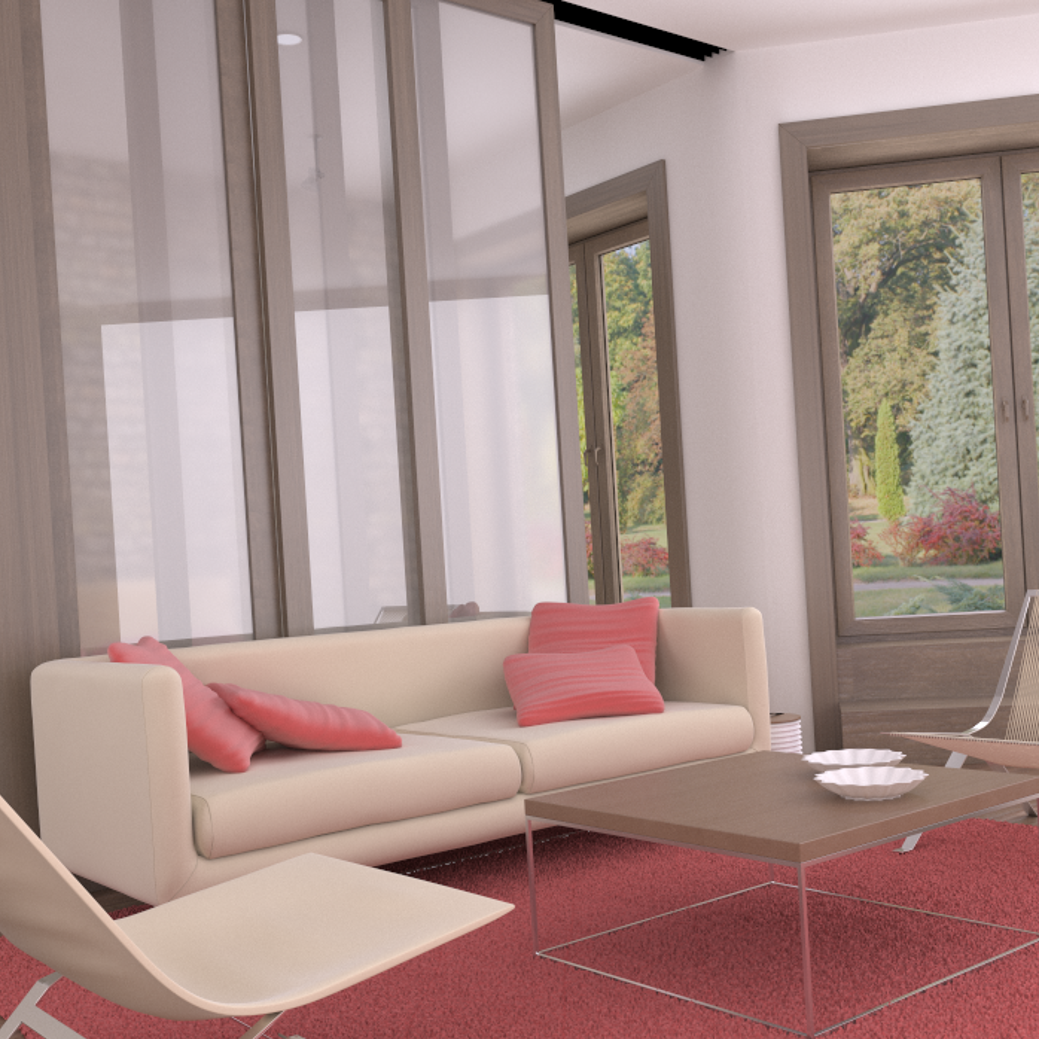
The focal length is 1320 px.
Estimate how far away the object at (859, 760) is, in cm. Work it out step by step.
Endpoints: (804, 761), (903, 754)
True size ≈ 24.1 cm
Size in pixels = √((903 − 804)² + (761 − 754)²) = 99 px
Depth = focal length × true size ÷ size in pixels = 1320 × 24.1 ÷ 99 = 321.3 cm
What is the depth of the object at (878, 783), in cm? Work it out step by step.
Endpoints: (814, 778), (925, 778)
True size ≈ 24.5 cm
Size in pixels = 925 − 814 = 111 px
Depth = focal length × true size ÷ size in pixels = 1320 × 24.5 ÷ 111 = 291.4 cm
